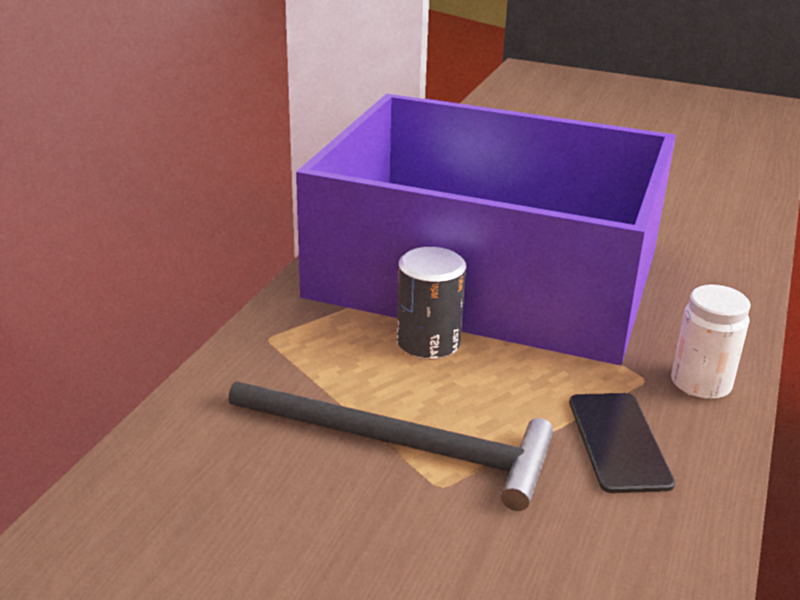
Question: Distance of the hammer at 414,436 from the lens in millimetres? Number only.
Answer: 944

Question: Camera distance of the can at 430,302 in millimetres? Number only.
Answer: 1051

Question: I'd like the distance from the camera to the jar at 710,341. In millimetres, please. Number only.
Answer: 1001

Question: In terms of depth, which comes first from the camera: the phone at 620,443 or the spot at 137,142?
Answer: phone at 620,443

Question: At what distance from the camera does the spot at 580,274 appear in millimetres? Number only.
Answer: 1056

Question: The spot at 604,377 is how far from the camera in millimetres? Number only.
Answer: 1073

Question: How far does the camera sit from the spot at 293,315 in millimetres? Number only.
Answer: 1169

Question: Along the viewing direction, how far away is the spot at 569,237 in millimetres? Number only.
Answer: 1039

